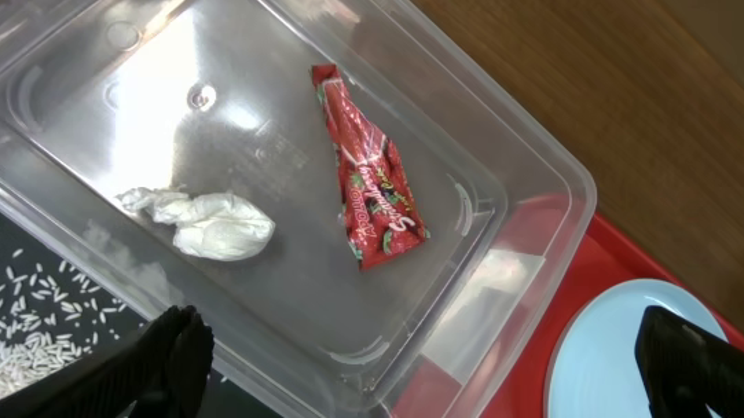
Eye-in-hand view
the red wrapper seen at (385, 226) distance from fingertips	203mm
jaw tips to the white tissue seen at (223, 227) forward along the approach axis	137mm
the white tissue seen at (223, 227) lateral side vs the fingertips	left
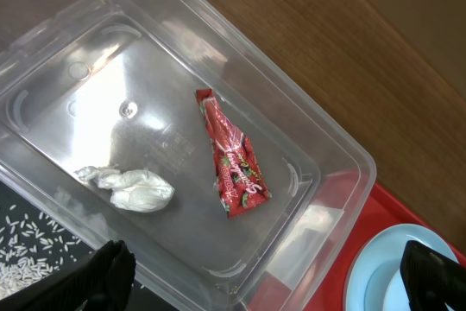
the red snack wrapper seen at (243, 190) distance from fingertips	203mm
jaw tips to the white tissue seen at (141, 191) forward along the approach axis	137mm
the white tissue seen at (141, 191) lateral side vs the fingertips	left
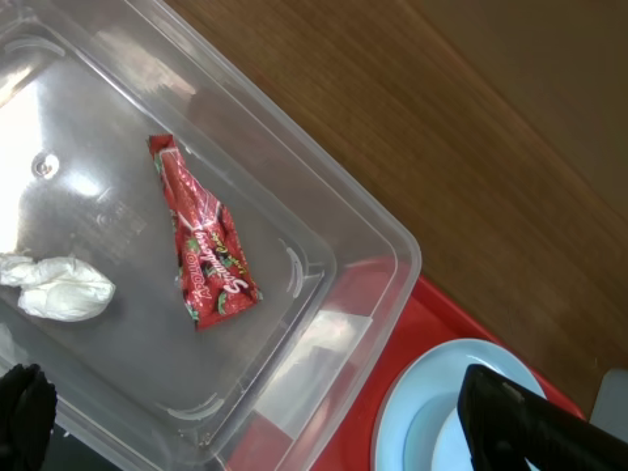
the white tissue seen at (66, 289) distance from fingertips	188mm
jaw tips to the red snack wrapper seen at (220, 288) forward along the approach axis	180mm
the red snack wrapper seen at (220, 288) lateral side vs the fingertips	left
